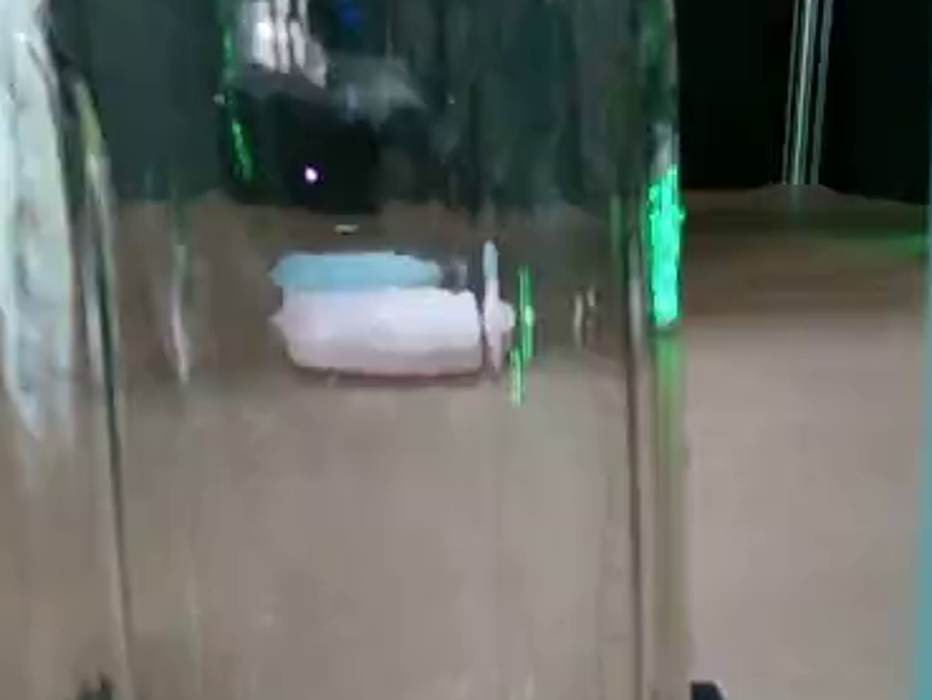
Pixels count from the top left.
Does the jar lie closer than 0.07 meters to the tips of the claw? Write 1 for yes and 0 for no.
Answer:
0
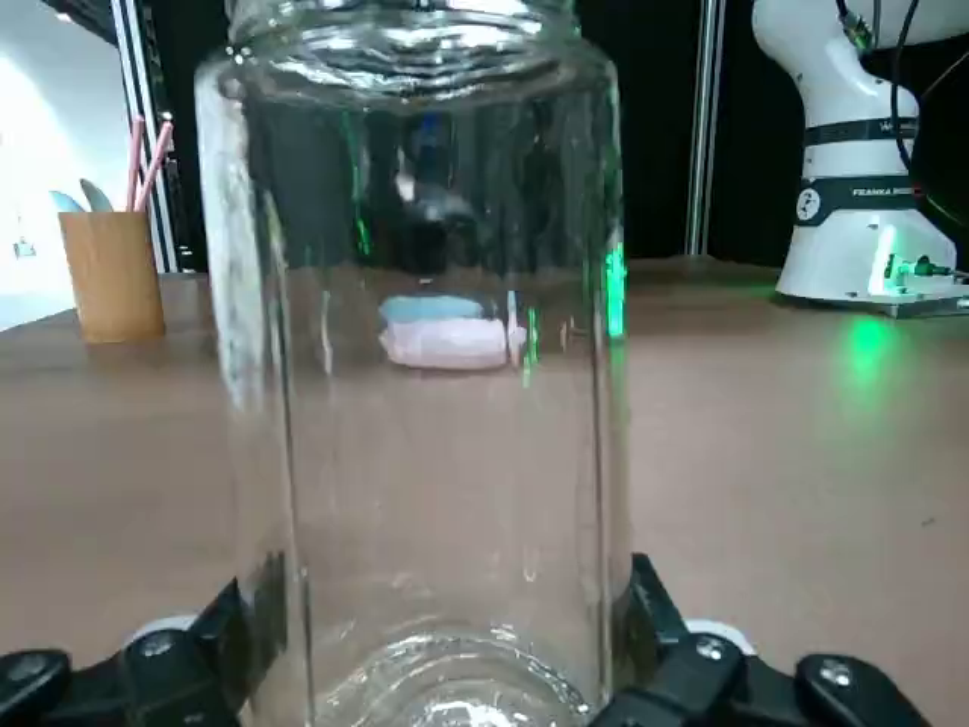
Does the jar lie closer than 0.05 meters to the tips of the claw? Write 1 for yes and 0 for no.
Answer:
0
